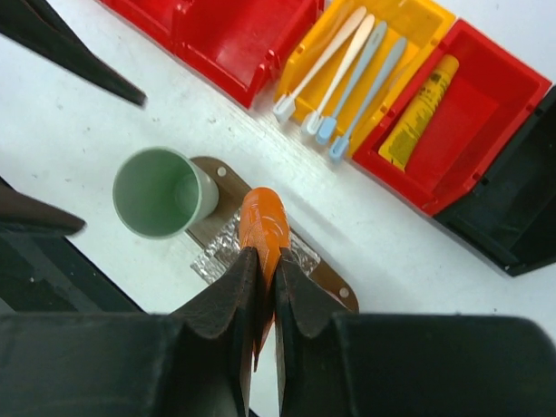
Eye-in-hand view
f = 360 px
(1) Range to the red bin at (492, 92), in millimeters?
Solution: The depth is 437mm.
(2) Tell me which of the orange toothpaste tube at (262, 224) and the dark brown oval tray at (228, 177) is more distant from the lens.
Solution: It's the dark brown oval tray.
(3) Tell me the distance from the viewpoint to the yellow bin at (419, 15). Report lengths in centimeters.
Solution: It's about 40cm away.
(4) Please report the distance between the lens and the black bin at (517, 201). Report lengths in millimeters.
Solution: It's about 451mm away.
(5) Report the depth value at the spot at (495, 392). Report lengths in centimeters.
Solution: It's about 3cm away.
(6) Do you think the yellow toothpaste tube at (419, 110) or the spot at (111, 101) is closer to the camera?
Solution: It's the yellow toothpaste tube at (419, 110).
